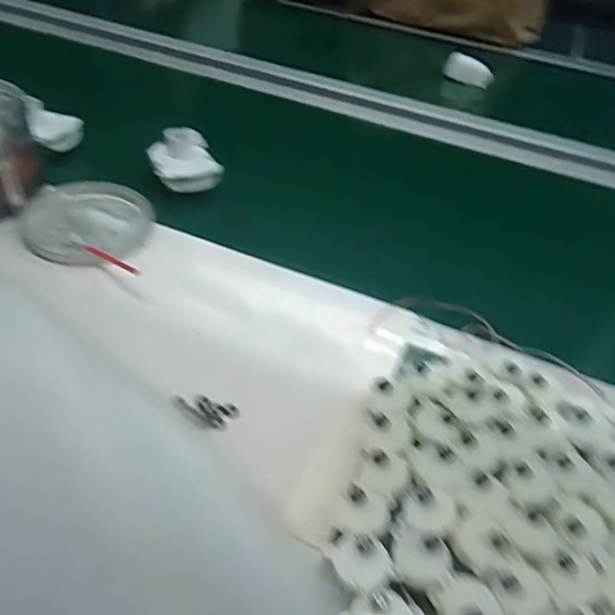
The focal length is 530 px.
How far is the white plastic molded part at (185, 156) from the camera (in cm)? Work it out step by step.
Endpoints: (150, 165), (222, 165)
True size: about 8.5 cm
Apparent size = 222 - 150 = 72 px
Distance from the camera = focal length * true size / apparent size = 530 * 8.5 / 72 = 62.6 cm
